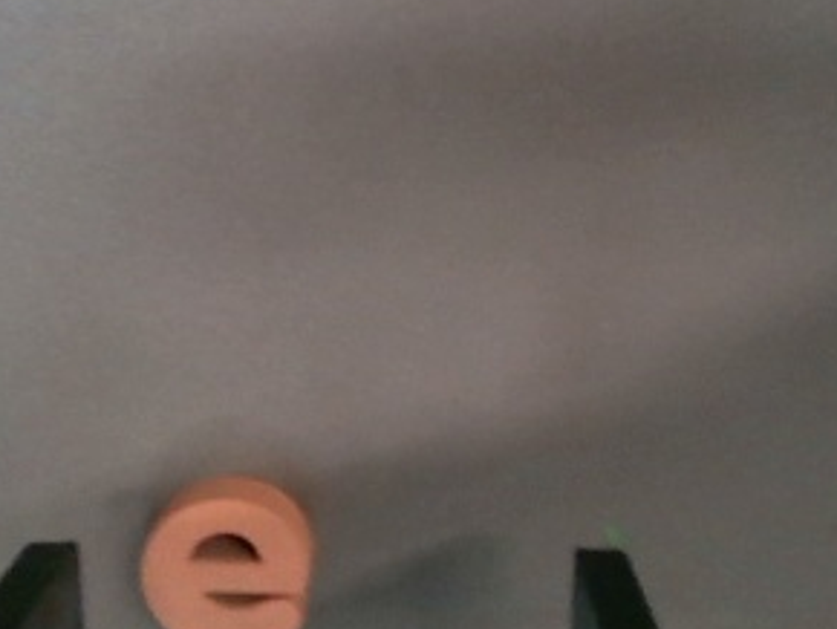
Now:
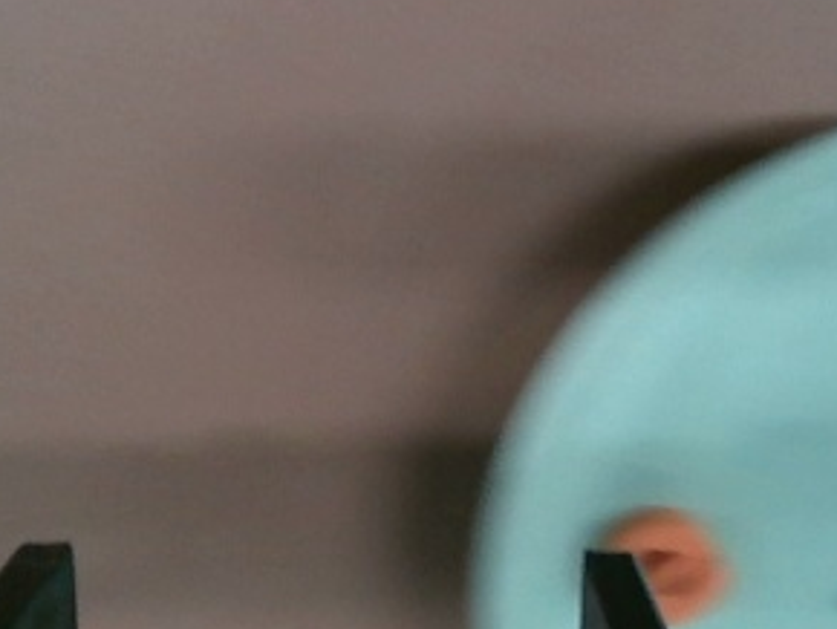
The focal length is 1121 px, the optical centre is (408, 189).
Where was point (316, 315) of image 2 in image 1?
out of view
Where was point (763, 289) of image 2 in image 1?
out of view
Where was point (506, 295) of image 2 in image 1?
out of view
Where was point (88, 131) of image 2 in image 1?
out of view
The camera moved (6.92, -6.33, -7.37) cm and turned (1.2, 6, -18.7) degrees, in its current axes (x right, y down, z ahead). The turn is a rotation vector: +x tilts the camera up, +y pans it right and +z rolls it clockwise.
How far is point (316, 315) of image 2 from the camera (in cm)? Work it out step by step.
Same point in image 1: out of view, so can't triangulate
Depth ≈ 23.6 cm
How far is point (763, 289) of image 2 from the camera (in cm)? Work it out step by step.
Same point in image 1: out of view, so can't triangulate
Depth ≈ 23.5 cm
